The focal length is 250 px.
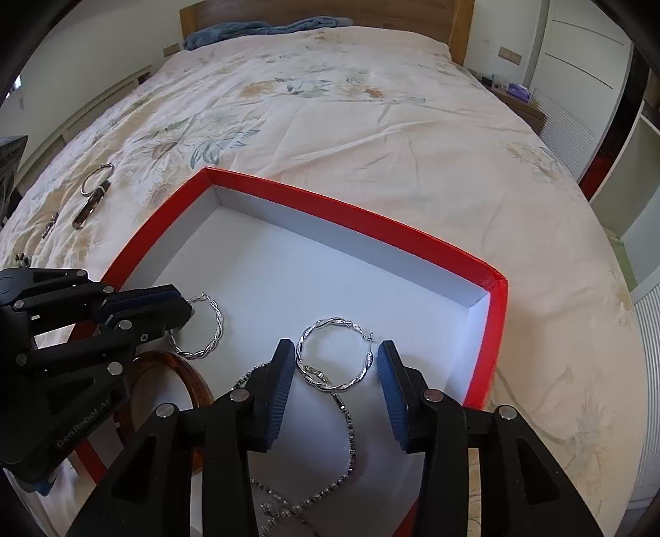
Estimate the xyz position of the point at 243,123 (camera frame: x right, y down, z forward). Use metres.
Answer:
(-0.108, -0.186, 0.242)

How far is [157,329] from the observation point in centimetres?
10.8

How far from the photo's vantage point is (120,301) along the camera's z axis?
0.10 meters

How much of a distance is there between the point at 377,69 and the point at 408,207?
52.4 cm

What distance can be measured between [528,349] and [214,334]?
17.8cm

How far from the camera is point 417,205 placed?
164 millimetres

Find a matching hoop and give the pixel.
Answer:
(330,359)

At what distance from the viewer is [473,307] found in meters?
0.13

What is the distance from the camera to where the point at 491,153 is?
0.20 meters

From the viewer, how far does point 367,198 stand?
169 mm

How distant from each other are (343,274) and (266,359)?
0.209 feet

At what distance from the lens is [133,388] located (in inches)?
4.27

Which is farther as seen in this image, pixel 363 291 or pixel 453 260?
pixel 363 291

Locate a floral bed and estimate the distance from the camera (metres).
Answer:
(371, 136), 0.209 metres

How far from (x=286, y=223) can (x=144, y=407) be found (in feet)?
0.48

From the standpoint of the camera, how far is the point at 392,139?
0.21m

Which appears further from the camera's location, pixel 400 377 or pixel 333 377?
pixel 333 377

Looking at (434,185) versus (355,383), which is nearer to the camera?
(355,383)

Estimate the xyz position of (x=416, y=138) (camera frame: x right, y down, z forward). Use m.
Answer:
(0.077, -0.139, 0.209)
